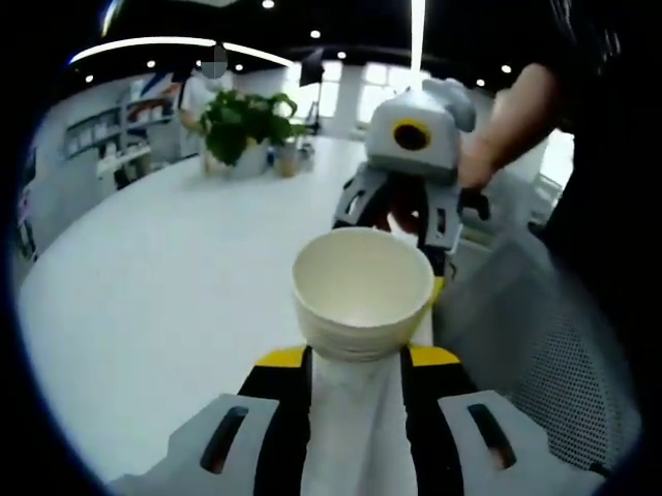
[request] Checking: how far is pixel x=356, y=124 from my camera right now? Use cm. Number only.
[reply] 455.1
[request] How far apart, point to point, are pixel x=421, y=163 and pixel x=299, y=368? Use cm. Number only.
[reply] 15.3
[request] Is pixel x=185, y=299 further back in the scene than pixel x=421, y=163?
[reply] Yes
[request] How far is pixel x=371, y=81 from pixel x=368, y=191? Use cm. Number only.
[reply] 548.7
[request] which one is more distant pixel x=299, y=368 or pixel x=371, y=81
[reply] pixel x=371, y=81
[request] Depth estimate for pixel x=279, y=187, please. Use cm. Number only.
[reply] 57.2
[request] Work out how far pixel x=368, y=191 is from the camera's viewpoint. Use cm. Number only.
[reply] 17.5
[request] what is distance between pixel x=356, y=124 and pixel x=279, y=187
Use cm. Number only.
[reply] 488.8
